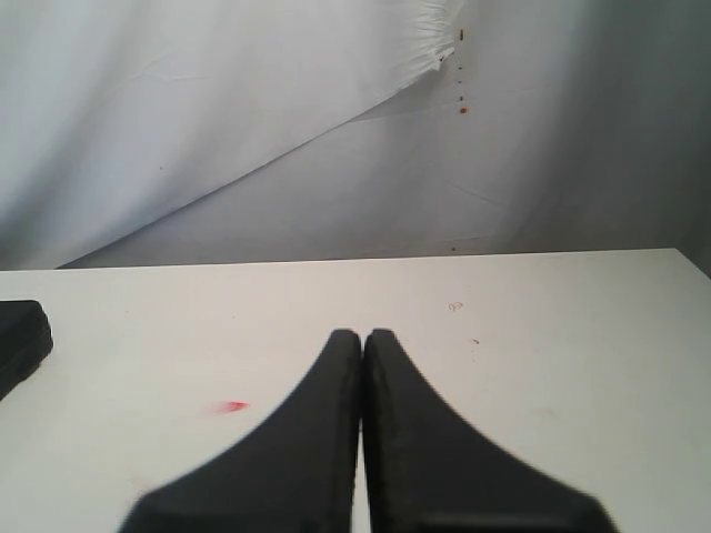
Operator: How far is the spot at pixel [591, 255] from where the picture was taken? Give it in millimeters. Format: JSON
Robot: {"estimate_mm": 677}
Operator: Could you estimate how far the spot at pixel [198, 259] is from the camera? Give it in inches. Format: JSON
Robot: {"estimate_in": 39.3}
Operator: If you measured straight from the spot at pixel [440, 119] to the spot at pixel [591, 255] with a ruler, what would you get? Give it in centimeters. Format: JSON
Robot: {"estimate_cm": 32.7}
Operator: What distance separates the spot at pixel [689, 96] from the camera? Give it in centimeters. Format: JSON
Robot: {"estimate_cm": 83.6}
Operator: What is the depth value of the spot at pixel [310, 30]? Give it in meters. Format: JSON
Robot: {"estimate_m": 0.812}
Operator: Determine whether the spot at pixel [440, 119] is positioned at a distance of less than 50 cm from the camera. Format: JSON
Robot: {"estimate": false}
